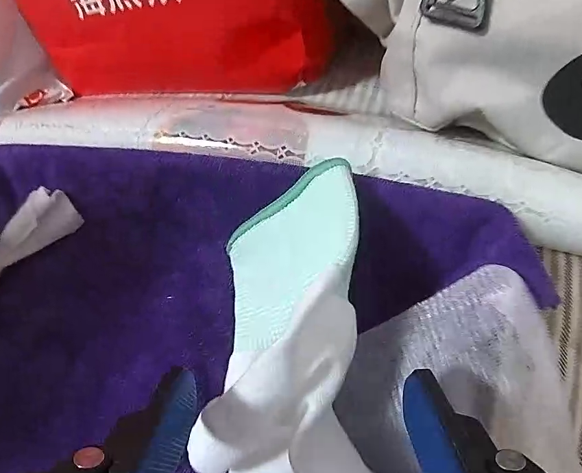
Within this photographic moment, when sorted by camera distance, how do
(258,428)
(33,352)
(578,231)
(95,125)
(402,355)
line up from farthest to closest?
(95,125) > (33,352) > (578,231) > (402,355) > (258,428)

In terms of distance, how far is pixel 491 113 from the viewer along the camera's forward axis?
0.580 ft

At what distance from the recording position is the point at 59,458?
155 millimetres

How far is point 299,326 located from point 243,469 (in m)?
0.047

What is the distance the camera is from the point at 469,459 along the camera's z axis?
7.1 cm

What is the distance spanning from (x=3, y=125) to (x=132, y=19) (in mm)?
130

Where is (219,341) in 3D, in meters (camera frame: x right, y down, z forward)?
(-0.031, 0.045, 0.177)

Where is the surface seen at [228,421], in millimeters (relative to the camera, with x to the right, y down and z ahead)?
(-18, 52, 110)

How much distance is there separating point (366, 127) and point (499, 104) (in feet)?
0.214

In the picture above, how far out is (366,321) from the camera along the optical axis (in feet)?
0.554

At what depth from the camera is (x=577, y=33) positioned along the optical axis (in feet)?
0.441

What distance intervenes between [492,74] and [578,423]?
160mm

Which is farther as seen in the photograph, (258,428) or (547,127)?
(547,127)

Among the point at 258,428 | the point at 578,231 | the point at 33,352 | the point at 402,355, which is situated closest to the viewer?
the point at 258,428

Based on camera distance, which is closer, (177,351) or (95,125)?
(177,351)

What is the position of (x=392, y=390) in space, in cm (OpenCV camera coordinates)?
(3.5, 5.3, 13.6)

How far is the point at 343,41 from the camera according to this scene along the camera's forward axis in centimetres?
27.3

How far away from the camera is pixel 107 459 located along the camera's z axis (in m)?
0.070

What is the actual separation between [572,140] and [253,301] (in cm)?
16.1

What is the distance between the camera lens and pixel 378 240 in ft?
0.568

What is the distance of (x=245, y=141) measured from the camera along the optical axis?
0.650ft

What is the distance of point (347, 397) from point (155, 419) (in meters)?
0.077

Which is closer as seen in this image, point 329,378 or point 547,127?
point 329,378
